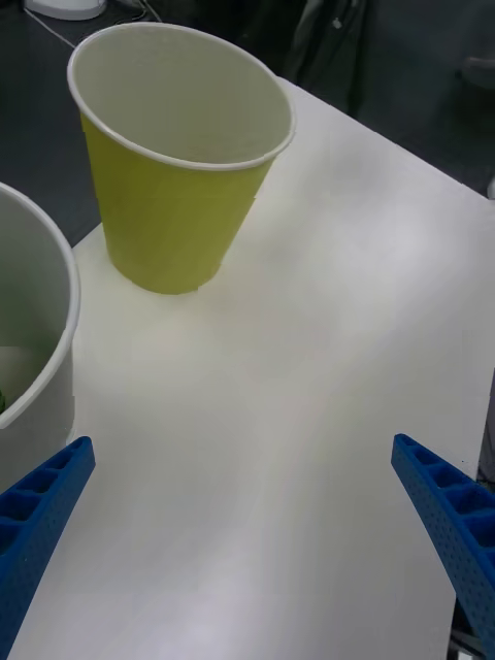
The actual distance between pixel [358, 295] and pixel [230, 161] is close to 0.272 metres.
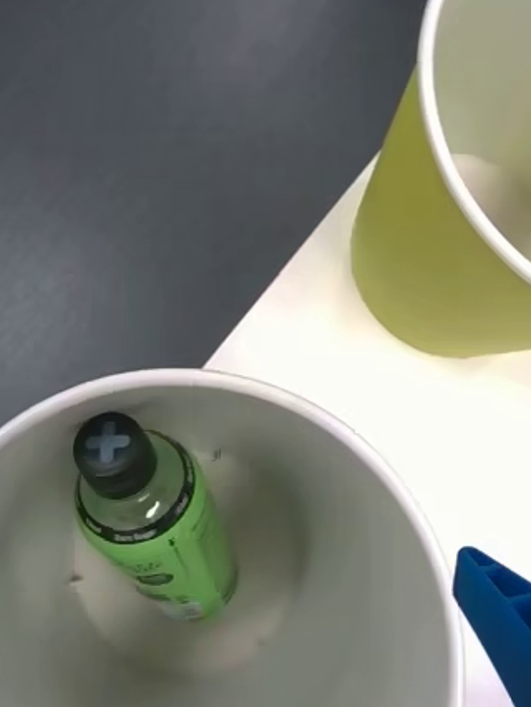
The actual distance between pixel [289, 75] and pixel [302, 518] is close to 1.172 metres.
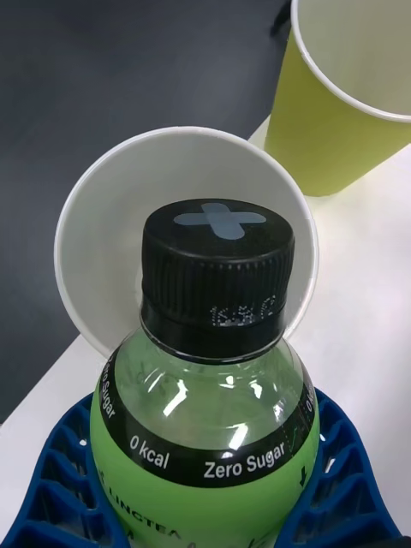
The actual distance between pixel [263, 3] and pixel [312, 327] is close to 1.660 metres.
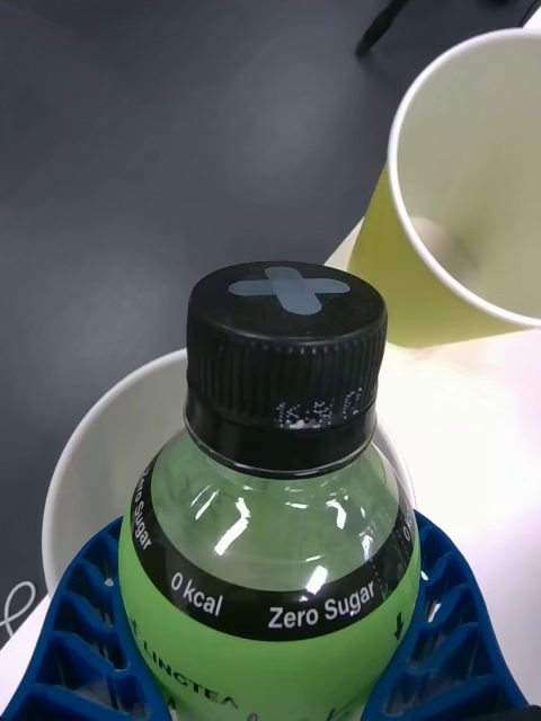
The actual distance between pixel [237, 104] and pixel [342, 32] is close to 0.438 metres.
